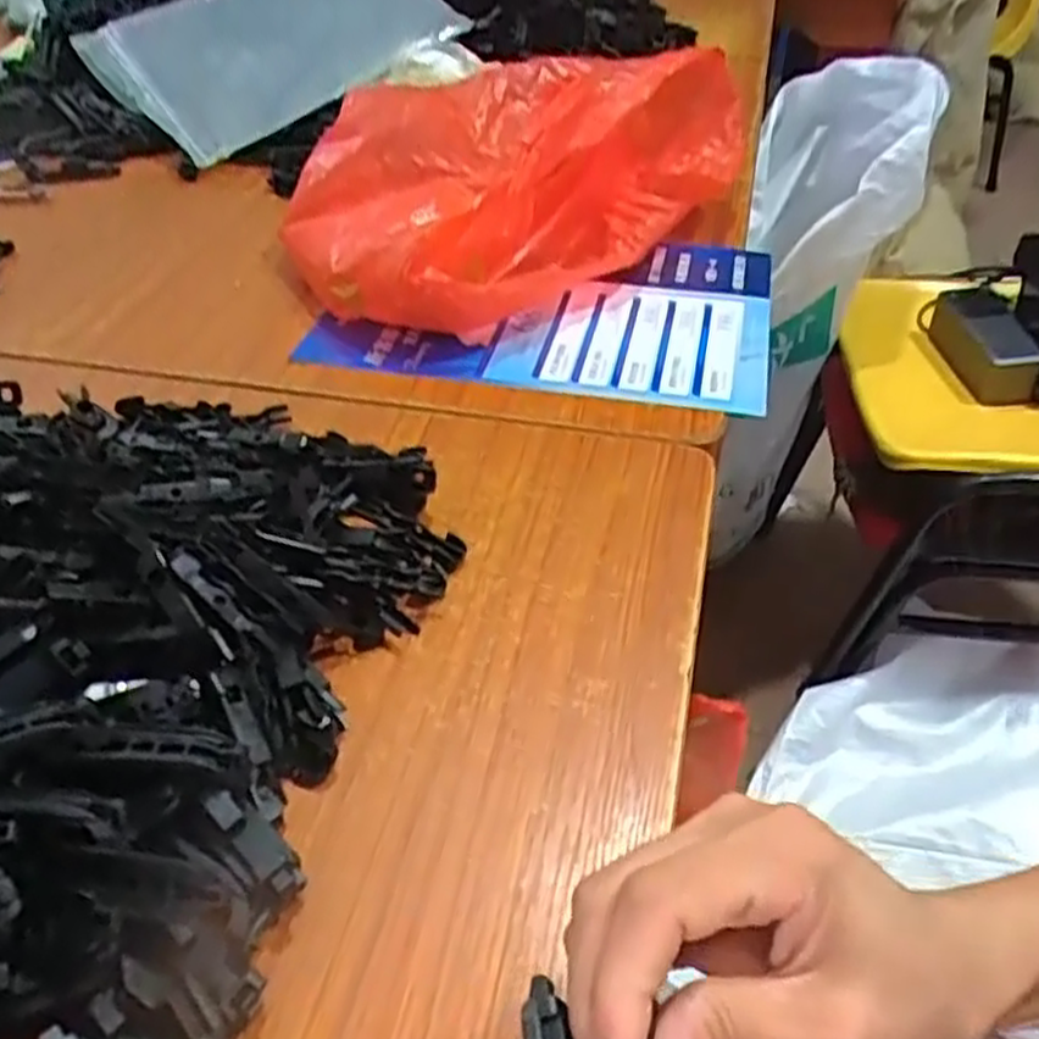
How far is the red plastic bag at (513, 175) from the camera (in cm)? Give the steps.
Opposite edges: (282, 239), (744, 155)
Physical size ≈ 32.9 cm
Apparent size = √((744 − 282)² + (239 − 155)²) = 470 px
Focal length ≈ 920 px
Depth = focal length × physical size / apparent size = 920 × 32.9 / 470 = 64.4 cm
